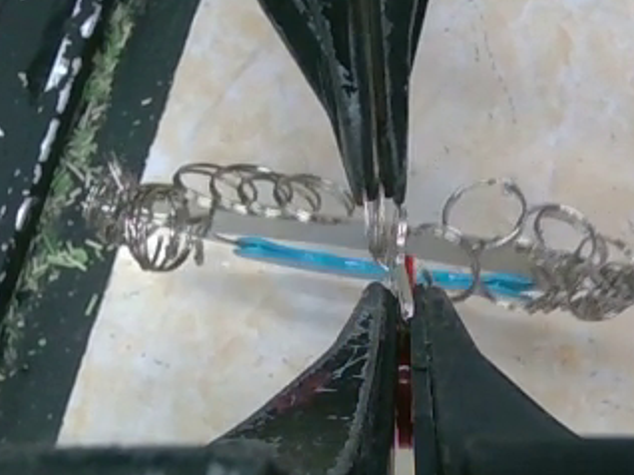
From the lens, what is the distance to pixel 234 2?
14.89 inches

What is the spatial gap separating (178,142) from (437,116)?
0.121 meters

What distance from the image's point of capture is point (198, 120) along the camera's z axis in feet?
1.208

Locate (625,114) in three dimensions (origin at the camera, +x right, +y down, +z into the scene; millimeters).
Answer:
(155, -62, 373)

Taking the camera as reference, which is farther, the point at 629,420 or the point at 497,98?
the point at 497,98

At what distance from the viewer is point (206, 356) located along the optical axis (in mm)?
351

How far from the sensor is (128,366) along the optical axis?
1.146 ft

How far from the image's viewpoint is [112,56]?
38.7 cm

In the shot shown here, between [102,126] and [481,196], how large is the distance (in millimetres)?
181

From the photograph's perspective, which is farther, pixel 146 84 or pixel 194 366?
pixel 146 84

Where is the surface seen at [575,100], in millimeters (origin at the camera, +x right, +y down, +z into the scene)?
(129, -68, 374)

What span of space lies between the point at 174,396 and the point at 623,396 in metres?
0.201

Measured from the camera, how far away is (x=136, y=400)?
1.138 feet

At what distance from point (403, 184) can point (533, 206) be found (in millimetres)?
189

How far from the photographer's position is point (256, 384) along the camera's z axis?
1.146ft

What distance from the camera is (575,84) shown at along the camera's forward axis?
1.231 ft

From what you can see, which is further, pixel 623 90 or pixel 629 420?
pixel 623 90

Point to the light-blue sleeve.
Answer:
(304, 254)
